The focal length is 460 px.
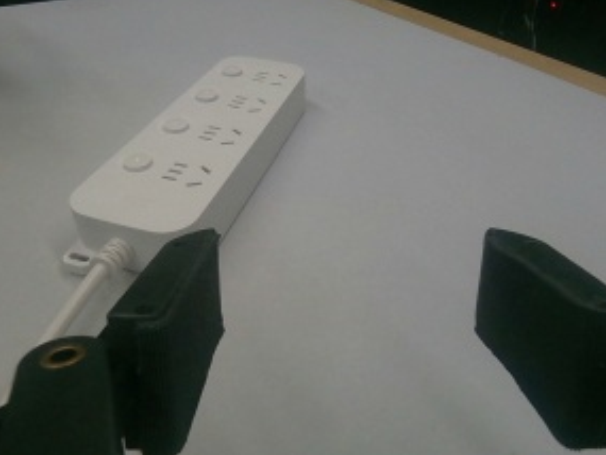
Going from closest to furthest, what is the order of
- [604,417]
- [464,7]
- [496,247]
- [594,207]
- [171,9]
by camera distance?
[604,417], [496,247], [594,207], [171,9], [464,7]

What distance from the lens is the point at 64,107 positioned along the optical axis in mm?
356

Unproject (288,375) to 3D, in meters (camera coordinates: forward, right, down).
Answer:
(0.193, -0.006, 0.062)

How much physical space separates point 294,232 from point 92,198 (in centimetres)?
10.6

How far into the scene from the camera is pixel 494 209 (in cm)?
28.6

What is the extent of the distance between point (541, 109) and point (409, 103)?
0.114m

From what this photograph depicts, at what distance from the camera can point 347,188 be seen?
0.295m

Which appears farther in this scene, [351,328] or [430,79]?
[430,79]

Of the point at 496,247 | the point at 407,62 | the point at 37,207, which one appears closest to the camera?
the point at 496,247

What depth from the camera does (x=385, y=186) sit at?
0.979 ft

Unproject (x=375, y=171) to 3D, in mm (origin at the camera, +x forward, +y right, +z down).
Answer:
(312, 49, -38)

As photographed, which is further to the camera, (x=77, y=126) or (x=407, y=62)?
(x=407, y=62)

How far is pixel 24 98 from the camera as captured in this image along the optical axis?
0.362 metres

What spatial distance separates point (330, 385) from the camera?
19.1cm

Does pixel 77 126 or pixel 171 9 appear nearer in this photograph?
pixel 77 126

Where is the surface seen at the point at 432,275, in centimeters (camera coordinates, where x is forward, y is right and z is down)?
(24.1, 6.8, 2.5)

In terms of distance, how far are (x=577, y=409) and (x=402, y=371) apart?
0.129 metres

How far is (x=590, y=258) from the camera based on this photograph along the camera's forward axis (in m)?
0.258

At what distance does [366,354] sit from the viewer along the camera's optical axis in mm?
204

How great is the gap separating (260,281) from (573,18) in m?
1.933

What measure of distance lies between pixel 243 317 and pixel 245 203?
84 millimetres

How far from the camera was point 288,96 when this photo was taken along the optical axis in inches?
12.50

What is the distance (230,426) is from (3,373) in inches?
3.82
